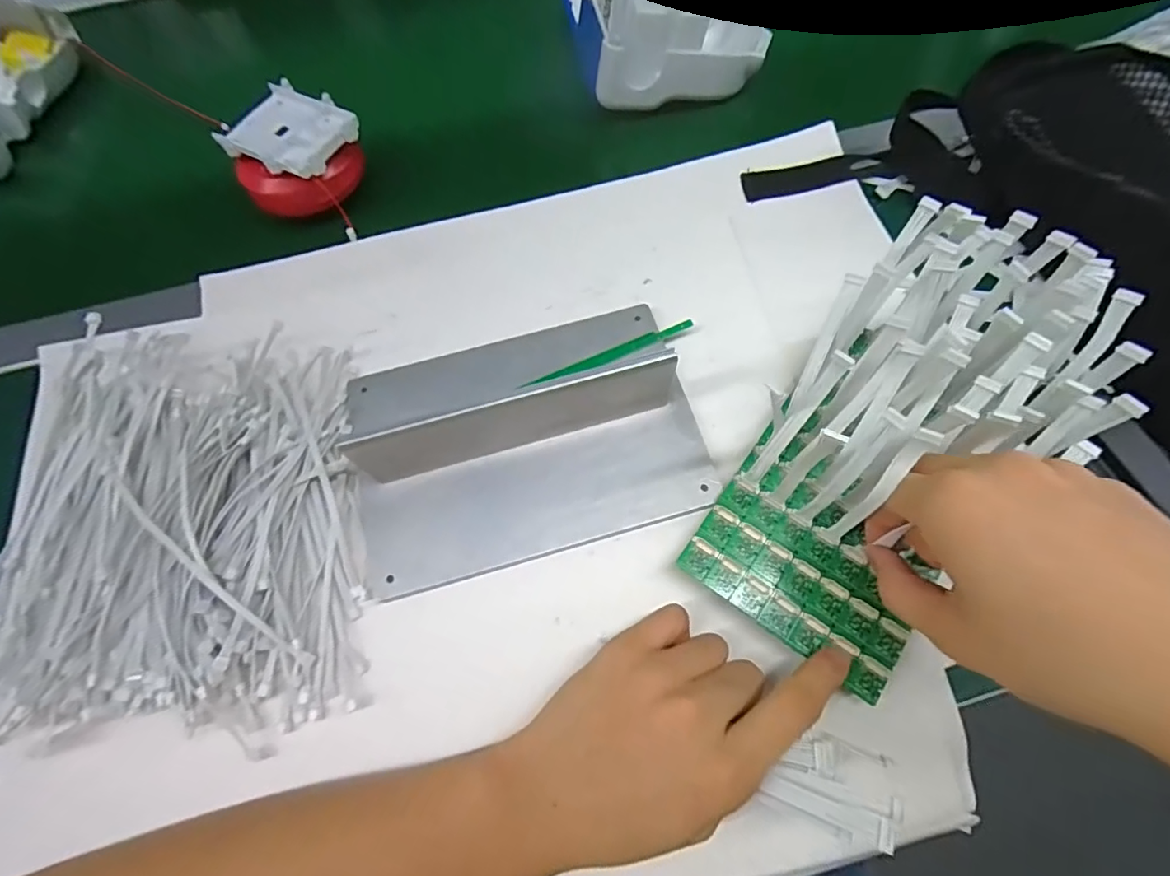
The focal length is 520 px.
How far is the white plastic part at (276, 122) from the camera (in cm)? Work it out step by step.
Opposite edges: (211, 135), (359, 124)
Real size ≈ 10.4 cm
Size in the image = √((359 − 211)² + (135 − 124)²) = 148 px
Depth = focal length × real size ÷ size in the image = 520 × 10.4 ÷ 148 = 36.5 cm
